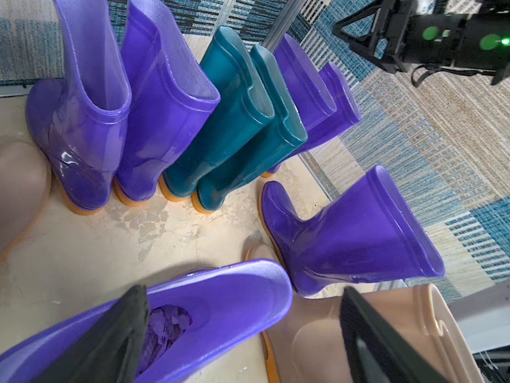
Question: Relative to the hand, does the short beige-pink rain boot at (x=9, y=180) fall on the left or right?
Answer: Left.

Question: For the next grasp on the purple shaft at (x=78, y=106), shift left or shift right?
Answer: Left.

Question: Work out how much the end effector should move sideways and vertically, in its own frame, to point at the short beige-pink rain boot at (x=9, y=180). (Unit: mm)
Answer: 305 mm left and 70 mm down.

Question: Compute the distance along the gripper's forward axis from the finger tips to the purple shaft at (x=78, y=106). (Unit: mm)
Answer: About 126 mm.

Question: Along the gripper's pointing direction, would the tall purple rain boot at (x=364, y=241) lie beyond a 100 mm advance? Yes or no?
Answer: Yes.

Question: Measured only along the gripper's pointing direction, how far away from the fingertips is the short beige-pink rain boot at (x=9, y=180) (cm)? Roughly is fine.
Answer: About 20 cm.

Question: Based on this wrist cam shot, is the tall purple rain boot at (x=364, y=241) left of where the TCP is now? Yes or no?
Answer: No.

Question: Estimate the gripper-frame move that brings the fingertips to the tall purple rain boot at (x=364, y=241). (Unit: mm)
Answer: 182 mm right, 176 mm down and 212 mm forward.

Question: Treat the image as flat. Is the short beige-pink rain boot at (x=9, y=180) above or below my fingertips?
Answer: Above.

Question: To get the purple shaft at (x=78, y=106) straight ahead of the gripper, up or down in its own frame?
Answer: Up.

